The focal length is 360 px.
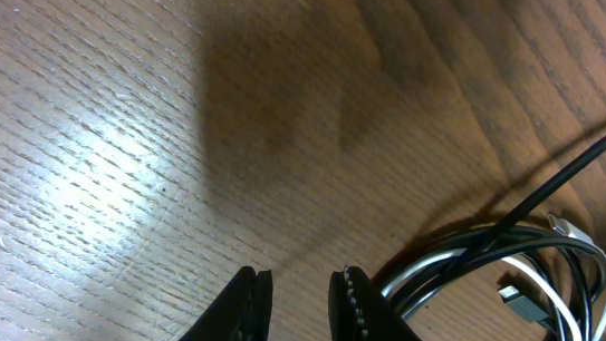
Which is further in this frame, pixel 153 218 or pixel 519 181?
pixel 519 181

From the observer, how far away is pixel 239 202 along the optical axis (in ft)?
0.427

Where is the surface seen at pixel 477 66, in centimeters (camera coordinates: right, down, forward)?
(6.3, -3.8, 13.0)

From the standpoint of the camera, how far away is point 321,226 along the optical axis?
14.0 cm

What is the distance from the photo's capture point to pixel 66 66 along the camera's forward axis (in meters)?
0.105

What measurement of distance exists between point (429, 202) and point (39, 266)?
5.68 inches

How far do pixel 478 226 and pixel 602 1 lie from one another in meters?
0.097

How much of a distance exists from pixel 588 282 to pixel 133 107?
0.213 metres

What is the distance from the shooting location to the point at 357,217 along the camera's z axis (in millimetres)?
142

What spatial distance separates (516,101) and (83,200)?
6.30 inches

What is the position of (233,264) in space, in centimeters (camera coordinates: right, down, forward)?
(-2.6, 3.6, 13.8)

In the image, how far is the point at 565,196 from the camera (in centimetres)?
15.9

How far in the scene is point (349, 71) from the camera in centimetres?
12.2

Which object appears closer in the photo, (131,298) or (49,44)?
(49,44)

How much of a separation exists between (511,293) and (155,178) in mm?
162

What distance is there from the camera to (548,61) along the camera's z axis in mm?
135

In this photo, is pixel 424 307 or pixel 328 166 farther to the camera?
pixel 424 307

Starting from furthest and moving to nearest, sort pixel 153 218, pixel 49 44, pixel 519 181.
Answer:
pixel 519 181, pixel 153 218, pixel 49 44

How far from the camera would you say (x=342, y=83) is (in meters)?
0.122

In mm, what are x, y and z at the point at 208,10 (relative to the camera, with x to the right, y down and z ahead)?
(-28, -48, 107)

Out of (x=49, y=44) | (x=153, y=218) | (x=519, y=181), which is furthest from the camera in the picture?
(x=519, y=181)

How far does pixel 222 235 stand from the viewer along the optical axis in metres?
0.133

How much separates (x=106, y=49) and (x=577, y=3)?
16.2 cm
